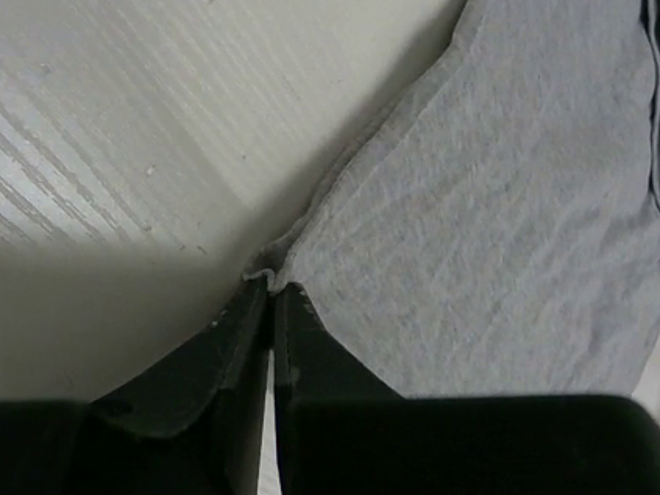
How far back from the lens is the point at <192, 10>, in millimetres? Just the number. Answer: 120
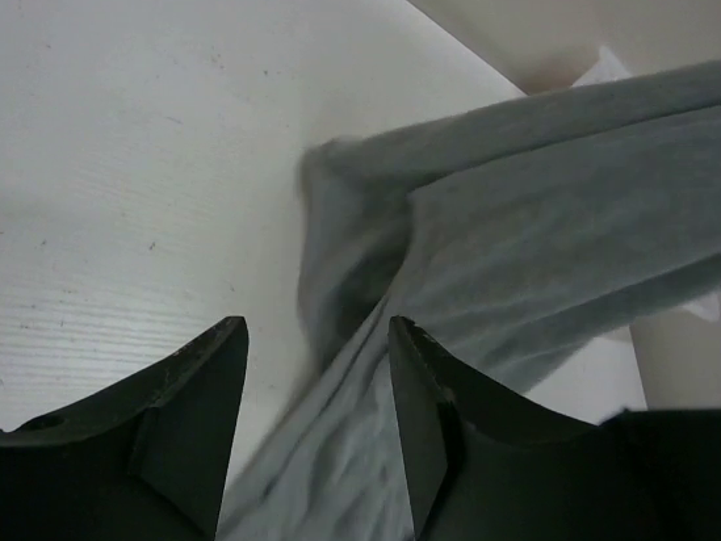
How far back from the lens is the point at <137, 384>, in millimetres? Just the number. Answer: 91
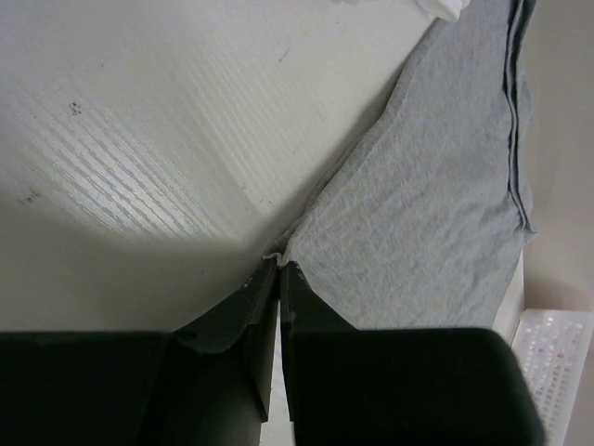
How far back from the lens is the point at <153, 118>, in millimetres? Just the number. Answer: 107
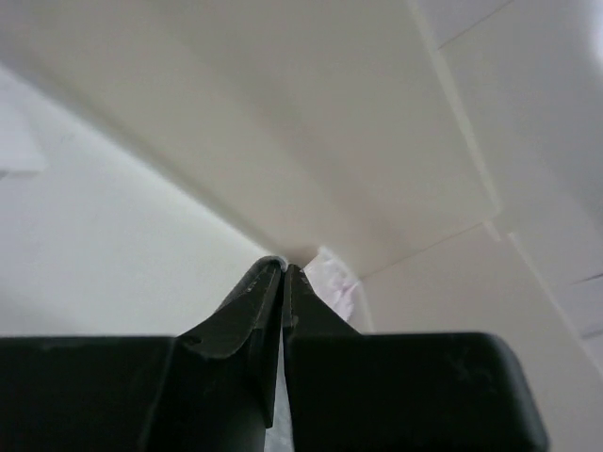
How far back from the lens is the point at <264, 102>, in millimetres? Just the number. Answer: 650
